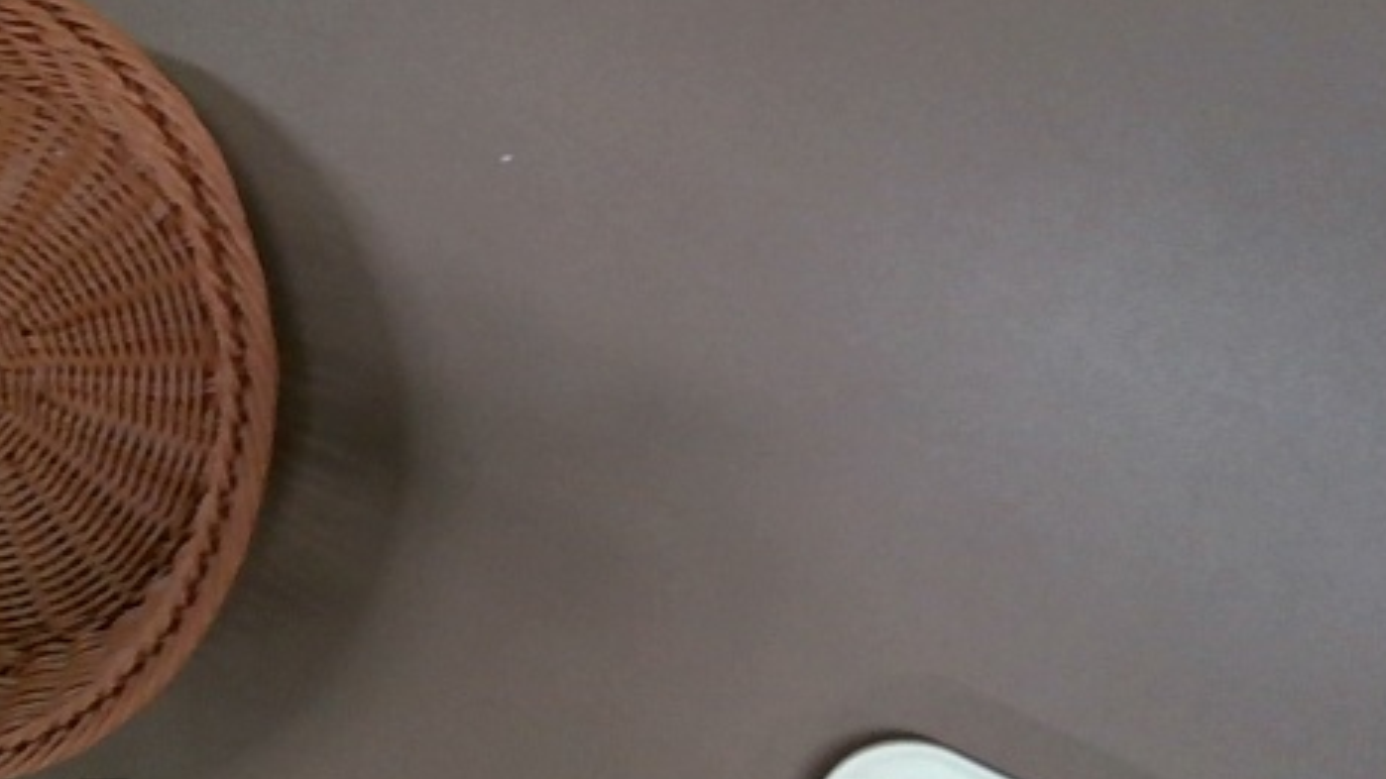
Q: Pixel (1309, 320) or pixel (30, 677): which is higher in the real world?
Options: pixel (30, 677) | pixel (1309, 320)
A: pixel (30, 677)
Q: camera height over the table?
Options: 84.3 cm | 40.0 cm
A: 40.0 cm
